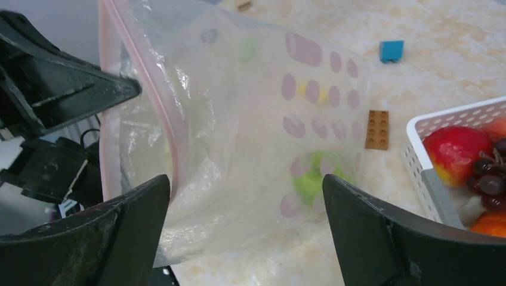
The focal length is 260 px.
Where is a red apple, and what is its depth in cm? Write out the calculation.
Location: (456, 143)
Opposite edges: (446, 127), (472, 171)
Size in the image = sqrt((472 - 446)^2 + (171 - 127)^2) = 51 px
Physical size ≈ 5.8 cm
Distance = focal length * physical size / size in the image = 260 * 5.8 / 51 = 29.6 cm
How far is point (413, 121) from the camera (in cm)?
30.4
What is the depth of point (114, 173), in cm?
23.9
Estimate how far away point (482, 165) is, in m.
0.270
